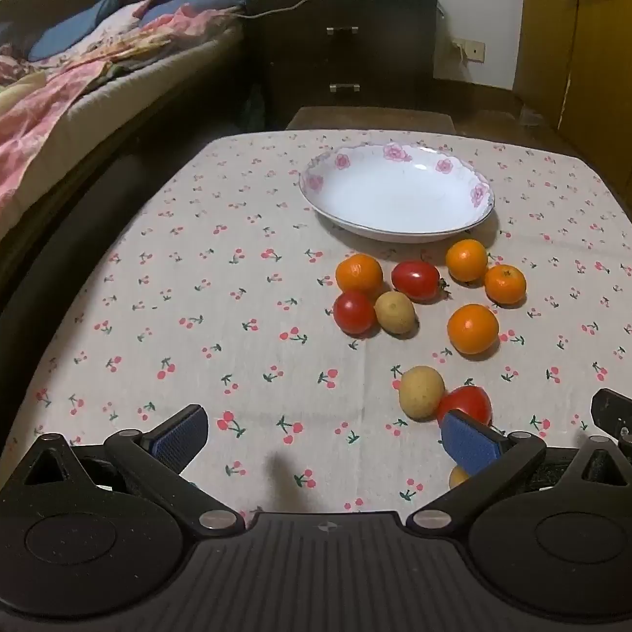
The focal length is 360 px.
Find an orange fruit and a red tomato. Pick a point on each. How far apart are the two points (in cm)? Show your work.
Orange fruit: pixel (472, 327), depth ~ 22.0 cm
Red tomato: pixel (353, 314), depth ~ 23.8 cm
Offset across the image ~ 7.7 cm
Depth offset = 23.8 - 22.0 = 1.8 cm
Straight-line distance = sqrt(offset across the image**2 + depth offset**2) = sqrt(7.7**2 + 1.8**2) = 7.9 cm
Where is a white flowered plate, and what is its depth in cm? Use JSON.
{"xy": [405, 194], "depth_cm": 35.2}
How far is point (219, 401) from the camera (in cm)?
22.3
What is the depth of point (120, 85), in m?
0.34
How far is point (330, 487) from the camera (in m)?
0.19
